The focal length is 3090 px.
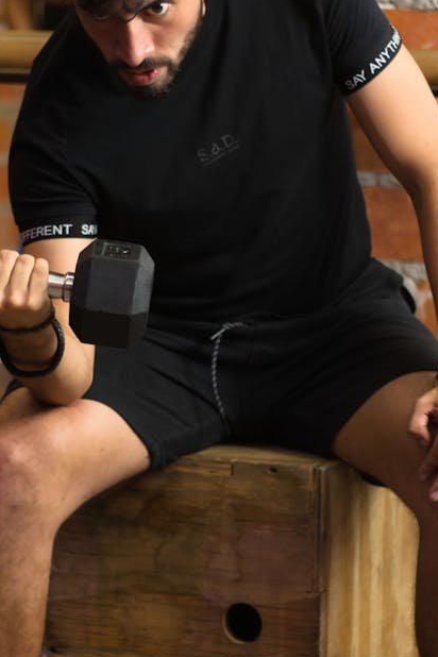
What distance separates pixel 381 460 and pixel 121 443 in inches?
11.6

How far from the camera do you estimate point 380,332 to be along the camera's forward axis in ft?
12.1

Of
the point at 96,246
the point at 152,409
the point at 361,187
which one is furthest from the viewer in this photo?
the point at 361,187

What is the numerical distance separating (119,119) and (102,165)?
0.18 feet

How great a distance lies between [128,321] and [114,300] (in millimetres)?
27

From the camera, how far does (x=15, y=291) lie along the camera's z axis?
3.13 m

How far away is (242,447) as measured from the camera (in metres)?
3.69

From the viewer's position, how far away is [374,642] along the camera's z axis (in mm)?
3759

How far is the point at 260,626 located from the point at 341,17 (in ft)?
2.36

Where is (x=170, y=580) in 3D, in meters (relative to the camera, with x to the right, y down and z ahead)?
(-0.06, 0.30, 3.63)

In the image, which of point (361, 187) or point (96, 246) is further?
point (361, 187)

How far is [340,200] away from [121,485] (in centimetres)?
46

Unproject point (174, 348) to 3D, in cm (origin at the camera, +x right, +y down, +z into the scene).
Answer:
(-5, 2, 374)

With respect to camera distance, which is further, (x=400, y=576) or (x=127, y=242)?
(x=400, y=576)

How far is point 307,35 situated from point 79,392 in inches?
20.0

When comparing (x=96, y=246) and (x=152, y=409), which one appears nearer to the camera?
(x=96, y=246)

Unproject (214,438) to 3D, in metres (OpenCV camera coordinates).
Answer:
(-0.01, 0.13, 3.69)

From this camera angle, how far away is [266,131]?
363cm

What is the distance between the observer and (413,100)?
3.61 m

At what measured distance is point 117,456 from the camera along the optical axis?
138 inches

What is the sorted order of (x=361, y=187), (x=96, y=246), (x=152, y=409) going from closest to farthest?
(x=96, y=246)
(x=152, y=409)
(x=361, y=187)

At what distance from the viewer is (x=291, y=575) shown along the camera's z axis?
3.54 meters

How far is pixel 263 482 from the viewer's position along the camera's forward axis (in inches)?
140
